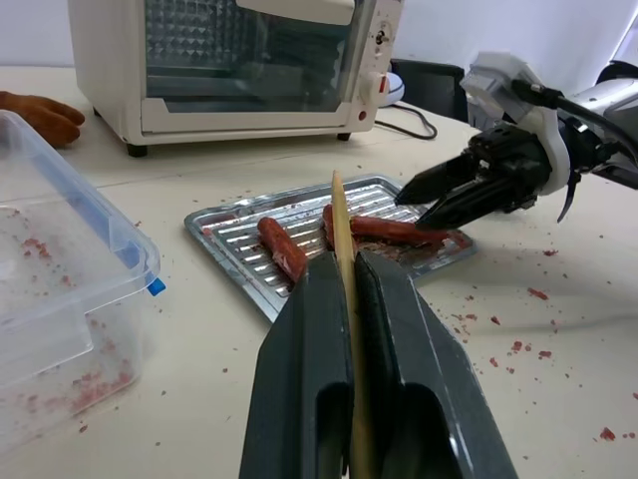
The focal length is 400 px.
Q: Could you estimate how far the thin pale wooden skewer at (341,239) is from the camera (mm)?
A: I'd say 109 mm.
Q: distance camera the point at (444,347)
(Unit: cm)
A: That's 6.5 cm.
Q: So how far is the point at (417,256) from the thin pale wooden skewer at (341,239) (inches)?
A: About 8.7 in apart.
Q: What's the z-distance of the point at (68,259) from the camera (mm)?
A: About 235 mm from the camera.
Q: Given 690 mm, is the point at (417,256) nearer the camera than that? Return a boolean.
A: True
